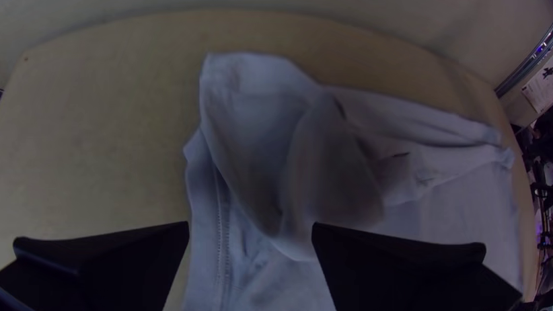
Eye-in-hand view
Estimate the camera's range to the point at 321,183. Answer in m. Around 0.140 m.
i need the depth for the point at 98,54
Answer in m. It's 0.192 m away.
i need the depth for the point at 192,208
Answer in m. The camera is 0.153 m from the point at 192,208.
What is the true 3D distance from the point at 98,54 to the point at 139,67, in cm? I get 7.0 cm.
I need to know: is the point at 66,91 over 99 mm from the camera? yes
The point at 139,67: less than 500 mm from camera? yes
